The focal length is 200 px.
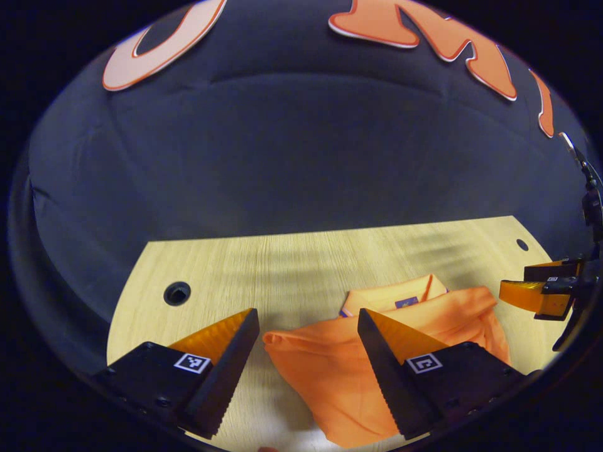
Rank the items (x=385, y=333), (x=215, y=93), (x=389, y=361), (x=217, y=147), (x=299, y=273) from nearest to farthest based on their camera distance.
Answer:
(x=389, y=361) → (x=385, y=333) → (x=215, y=93) → (x=217, y=147) → (x=299, y=273)

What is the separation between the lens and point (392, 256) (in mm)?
311

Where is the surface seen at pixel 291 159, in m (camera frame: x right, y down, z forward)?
(-0.015, -0.103, 0.261)

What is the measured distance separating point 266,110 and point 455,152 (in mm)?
303

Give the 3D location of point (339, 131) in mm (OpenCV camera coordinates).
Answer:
(48, -140, 232)

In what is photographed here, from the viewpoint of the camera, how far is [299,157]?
0.259m

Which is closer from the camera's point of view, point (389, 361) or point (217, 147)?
point (389, 361)

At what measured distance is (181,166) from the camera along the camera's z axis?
0.814ft

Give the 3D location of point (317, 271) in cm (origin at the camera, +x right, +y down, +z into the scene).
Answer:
(2.5, 8.1, 30.5)

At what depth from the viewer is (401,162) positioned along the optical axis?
0.876ft

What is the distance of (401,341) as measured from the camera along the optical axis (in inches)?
3.35

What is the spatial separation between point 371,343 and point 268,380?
16.4cm

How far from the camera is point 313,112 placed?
0.211 m

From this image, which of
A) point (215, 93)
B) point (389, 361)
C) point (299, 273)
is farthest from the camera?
point (299, 273)

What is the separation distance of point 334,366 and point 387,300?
120 mm

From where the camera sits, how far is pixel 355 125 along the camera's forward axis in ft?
0.737

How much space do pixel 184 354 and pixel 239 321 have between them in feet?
0.181

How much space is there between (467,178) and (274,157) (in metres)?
0.362

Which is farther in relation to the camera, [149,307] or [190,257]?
[190,257]

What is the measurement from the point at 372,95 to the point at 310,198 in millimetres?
198

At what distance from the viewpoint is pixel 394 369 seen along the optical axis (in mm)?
62

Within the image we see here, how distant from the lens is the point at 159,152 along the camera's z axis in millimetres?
224
